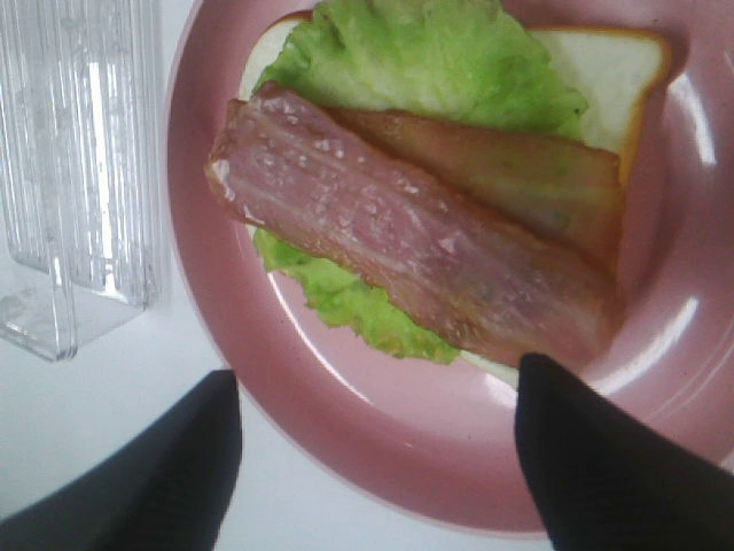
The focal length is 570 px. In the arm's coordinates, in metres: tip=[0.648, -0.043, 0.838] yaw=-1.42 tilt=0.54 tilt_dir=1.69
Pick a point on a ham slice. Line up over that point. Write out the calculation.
Ham slice: at (506, 293)
Going straight down, the gripper lands at: (462, 308)
Offset right in the picture ≈ 0.012 m
Offset up in the picture ≈ 0.007 m
Picture right, in the arm's axes = (cos(yaw), sin(yaw)) = (cos(-1.42), sin(-1.42)) = (0.150, -0.989)
Picture up, in the arm's axes = (-sin(yaw), cos(yaw)) = (0.989, 0.150)
Move = offset right × picture right + offset up × picture up = 0.012 × (0.150, -0.989) + 0.007 × (0.989, 0.150) = (0.009, -0.011) m
Goal = tip + move = (0.648, -0.043) + (0.009, -0.011) = (0.657, -0.054) m
Length of the move = √(0.009² + (-0.011)²) = 0.014 m
Lined up already (within 0.02 m)? 0.014 < 0.02, so yes
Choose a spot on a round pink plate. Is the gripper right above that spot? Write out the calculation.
Round pink plate: at (416, 431)
Going straight down, the gripper lands at: (462, 308)
Offset right in the picture ≈ -0.022 m
Offset up in the picture ≈ -0.065 m
Picture right, in the arm's axes = (cos(yaw), sin(yaw)) = (cos(-1.42), sin(-1.42)) = (0.150, -0.989)
Picture up, in the arm's axes = (-sin(yaw), cos(yaw)) = (0.989, 0.150)
Move = offset right × picture right + offset up × picture up = -0.022 × (0.150, -0.989) + (-0.065) × (0.989, 0.150) = (-0.068, 0.012) m
Goal = tip + move = (0.648, -0.043) + (-0.068, 0.012) = (0.580, -0.031) m
Length of the move = √((-0.068)² + 0.012²) = 0.069 m
Lined up (within 0.02 m)? 0.069 ≥ 0.02, so no
